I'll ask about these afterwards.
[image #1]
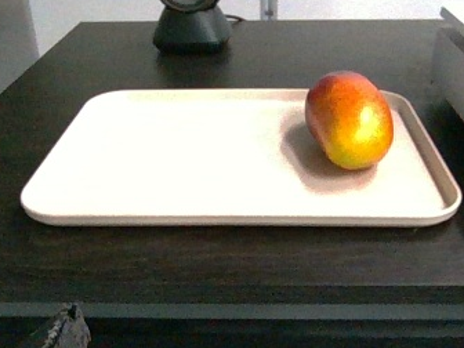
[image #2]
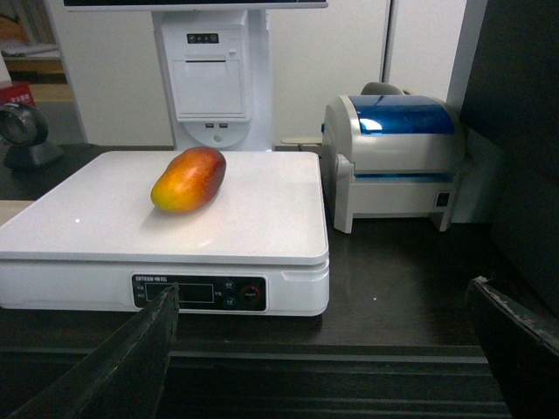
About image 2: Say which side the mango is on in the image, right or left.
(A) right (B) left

B

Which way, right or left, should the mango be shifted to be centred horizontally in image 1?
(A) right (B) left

B

